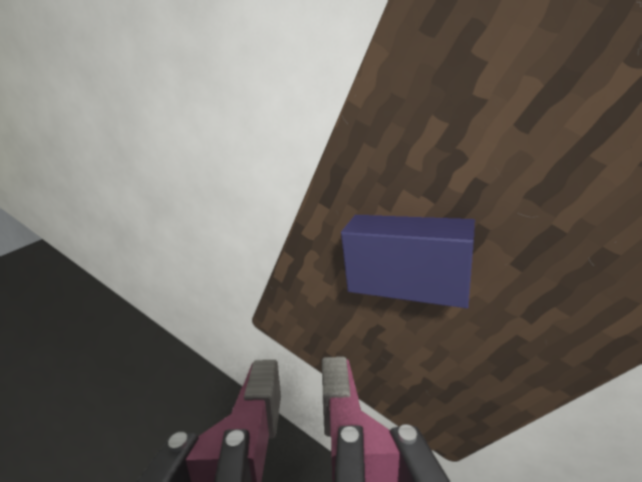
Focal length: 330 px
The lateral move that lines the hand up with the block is seven centimetres to the right.
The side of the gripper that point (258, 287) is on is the left.
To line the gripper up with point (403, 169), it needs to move six centimetres to the right.
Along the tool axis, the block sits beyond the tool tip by ten centimetres.
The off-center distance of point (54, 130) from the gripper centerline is twenty-eight centimetres to the left.
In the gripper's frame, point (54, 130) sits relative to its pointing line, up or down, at eight centimetres up.
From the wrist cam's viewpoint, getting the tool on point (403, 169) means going up.
